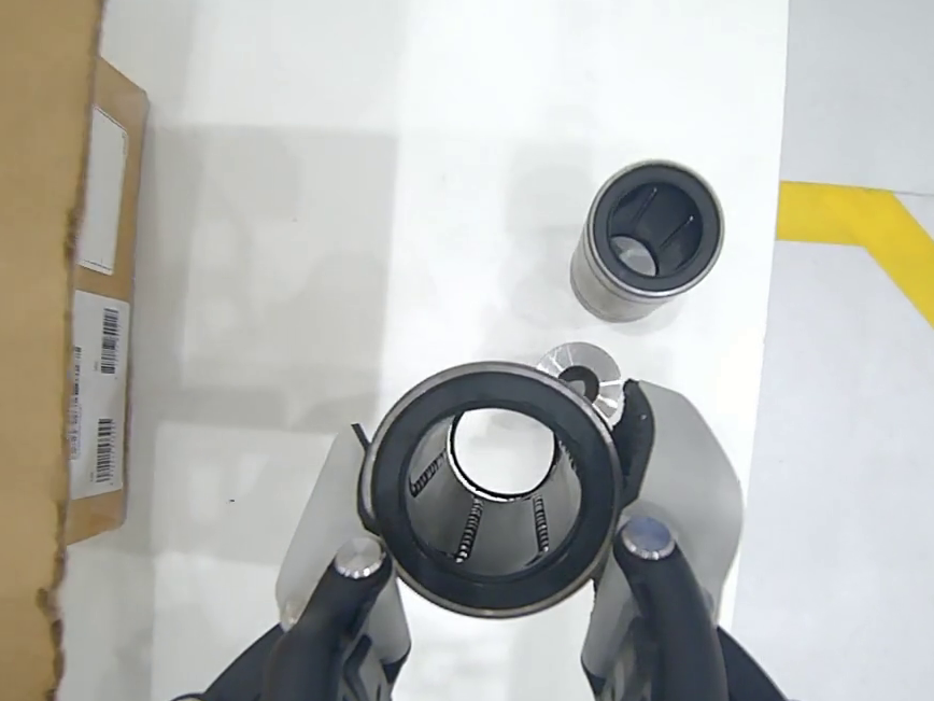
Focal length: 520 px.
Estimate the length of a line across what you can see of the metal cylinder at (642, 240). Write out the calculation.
Real size ≈ 4.9 cm
Opposite edges: (608, 182), (675, 295)
Apparent size = sqrt((675 - 608)^2 + (295 - 182)^2) = 131 px
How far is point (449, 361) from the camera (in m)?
0.264
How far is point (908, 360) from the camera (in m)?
0.790
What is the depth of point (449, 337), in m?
0.264
